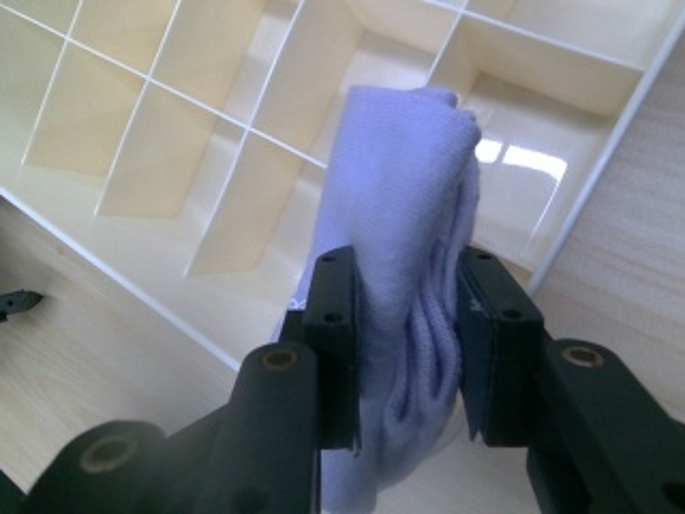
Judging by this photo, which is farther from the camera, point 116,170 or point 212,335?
point 116,170

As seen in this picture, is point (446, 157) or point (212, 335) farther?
point (212, 335)

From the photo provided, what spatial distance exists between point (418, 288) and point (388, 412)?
2.6cm

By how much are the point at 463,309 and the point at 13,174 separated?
213 millimetres

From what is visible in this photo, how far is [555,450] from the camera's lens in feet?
0.220

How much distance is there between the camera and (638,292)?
6.56 inches

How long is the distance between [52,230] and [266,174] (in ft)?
0.272

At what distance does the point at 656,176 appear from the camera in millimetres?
165

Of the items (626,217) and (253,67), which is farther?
(253,67)

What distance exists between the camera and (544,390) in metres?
0.067

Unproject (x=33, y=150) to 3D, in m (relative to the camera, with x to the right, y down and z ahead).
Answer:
(-0.150, -0.051, 0.230)

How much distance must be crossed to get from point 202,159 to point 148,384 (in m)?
0.126

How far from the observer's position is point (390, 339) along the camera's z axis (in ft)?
0.301

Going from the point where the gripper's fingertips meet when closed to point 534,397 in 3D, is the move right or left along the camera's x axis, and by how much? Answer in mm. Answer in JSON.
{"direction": "right", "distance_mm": 17}

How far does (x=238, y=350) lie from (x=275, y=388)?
92 mm

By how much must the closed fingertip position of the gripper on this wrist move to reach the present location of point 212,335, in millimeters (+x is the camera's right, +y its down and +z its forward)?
(-55, 19, 41)

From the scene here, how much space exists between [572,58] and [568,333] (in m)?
0.099

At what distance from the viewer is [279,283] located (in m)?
0.221

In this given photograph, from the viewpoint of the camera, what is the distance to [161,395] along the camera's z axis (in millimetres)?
256

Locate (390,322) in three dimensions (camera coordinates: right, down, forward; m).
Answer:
(0.010, 0.013, 0.091)

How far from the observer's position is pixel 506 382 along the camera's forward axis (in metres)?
0.074

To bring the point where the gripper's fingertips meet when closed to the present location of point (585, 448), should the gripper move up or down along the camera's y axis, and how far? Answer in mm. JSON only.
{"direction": "down", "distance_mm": 16}

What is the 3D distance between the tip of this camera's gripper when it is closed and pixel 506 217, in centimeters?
9.2

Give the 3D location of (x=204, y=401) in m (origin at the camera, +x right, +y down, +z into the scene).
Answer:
(-0.072, 0.075, 0.245)

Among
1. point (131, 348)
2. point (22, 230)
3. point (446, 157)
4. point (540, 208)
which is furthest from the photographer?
point (22, 230)

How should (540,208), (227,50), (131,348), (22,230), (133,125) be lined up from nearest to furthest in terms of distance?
(540,208) < (133,125) < (227,50) < (131,348) < (22,230)

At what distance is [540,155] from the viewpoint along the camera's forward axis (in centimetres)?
17.9
